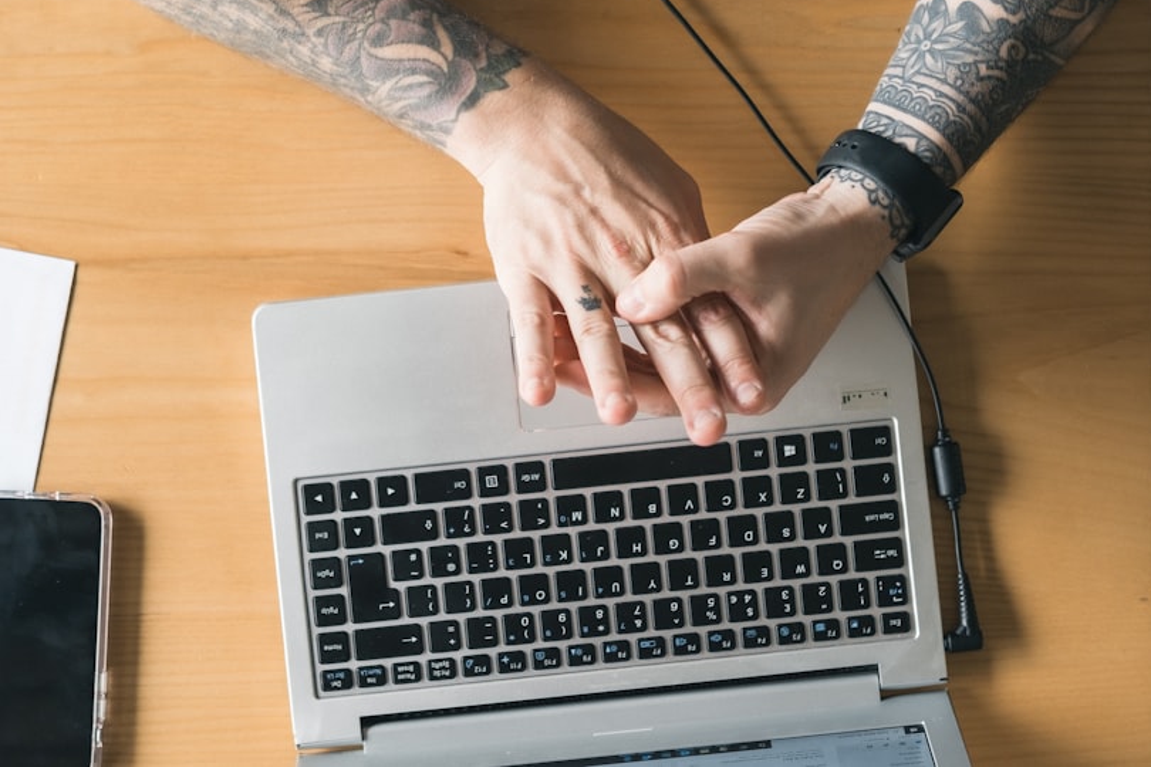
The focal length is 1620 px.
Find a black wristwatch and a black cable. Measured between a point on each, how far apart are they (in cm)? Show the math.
Black wristwatch: pixel (897, 182), depth ≈ 82.1 cm
Black cable: pixel (942, 438), depth ≈ 84.4 cm
Offset in the image plane ≈ 13.5 cm
Depth offset = 84.4 - 82.1 = 2.3 cm
Straight-line distance = √(offset in the image plane² + depth offset²) = √(13.5² + 2.3²) = 13.7 cm
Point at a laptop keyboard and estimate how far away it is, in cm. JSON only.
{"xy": [604, 560], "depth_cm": 82.1}
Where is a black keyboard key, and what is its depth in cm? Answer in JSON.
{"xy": [640, 466], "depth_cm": 82.2}
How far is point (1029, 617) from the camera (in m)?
0.849
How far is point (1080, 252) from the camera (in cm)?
86.9
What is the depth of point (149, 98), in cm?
86.3
